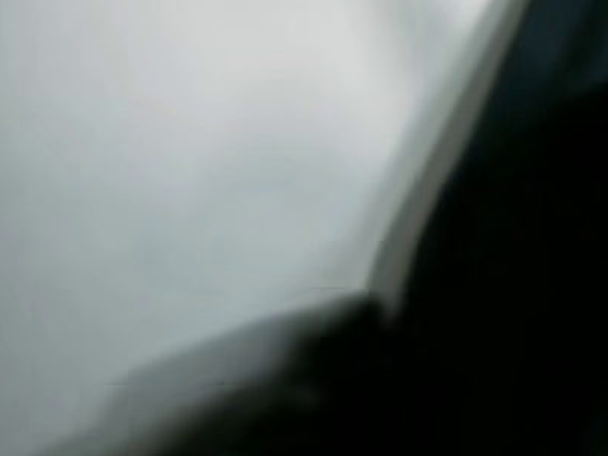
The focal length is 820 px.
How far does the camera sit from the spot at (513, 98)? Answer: Close to 13.3 centimeters.
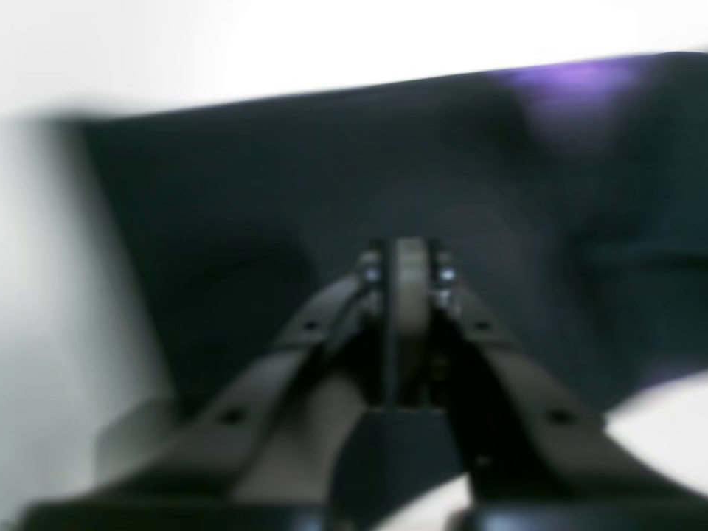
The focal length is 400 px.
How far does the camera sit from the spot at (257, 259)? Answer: Close to 18.0 centimeters.
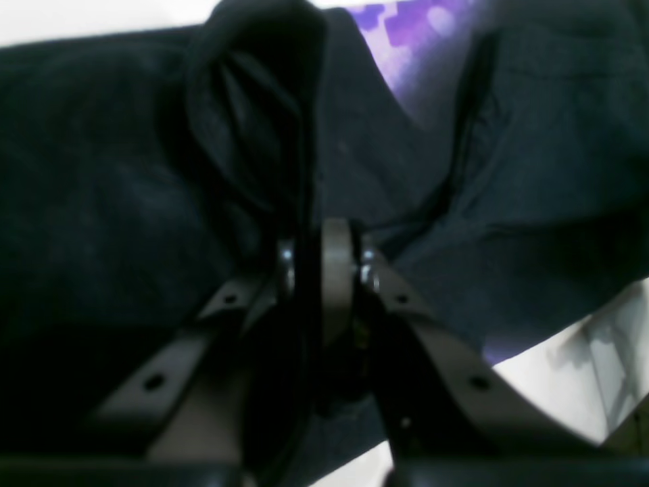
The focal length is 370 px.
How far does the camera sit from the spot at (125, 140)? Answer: Close to 12.7 centimeters.
